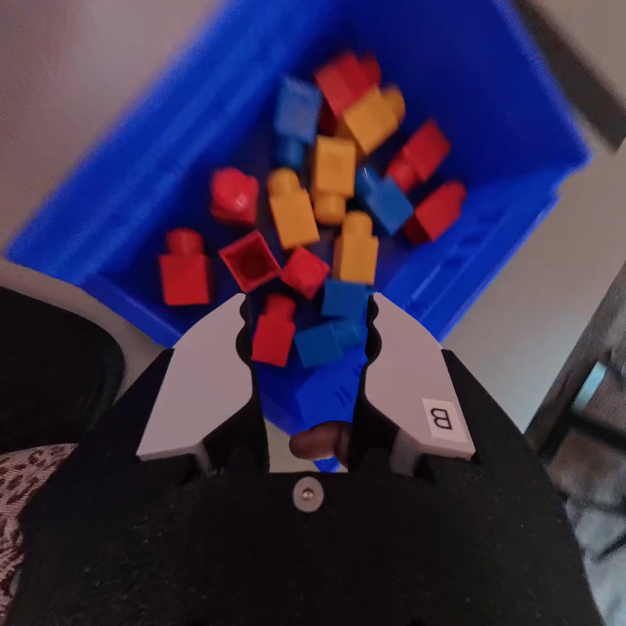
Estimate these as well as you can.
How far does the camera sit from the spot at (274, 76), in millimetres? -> Around 190 mm.
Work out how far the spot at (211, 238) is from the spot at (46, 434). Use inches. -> The distance is about 8.1 in.
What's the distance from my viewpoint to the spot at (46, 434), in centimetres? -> Depth: 21.2 cm.
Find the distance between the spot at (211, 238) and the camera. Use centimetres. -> It's about 23.1 cm away.
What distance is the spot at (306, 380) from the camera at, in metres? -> The depth is 0.264 m.
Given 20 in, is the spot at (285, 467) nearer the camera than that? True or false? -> True.
